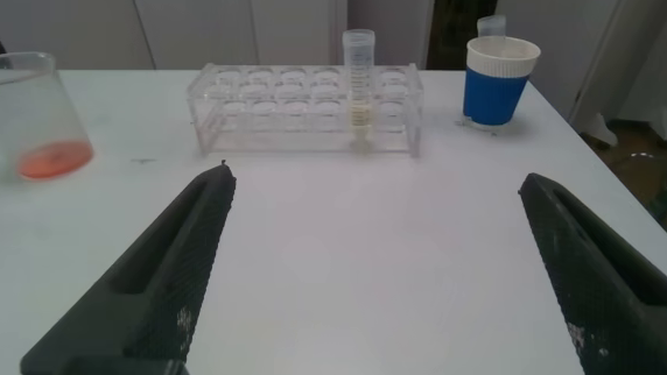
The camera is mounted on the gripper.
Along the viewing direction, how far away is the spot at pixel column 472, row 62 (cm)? Estimated at 42 cm.
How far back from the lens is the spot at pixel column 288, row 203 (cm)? I'd say 36 cm.
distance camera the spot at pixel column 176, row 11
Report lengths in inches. 52 in from the camera.
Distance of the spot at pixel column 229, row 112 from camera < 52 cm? yes
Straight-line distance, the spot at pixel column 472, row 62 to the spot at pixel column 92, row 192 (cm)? It comes to 42 cm.
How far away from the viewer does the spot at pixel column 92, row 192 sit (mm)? The camera is 380 mm from the spot at pixel column 92, row 192.
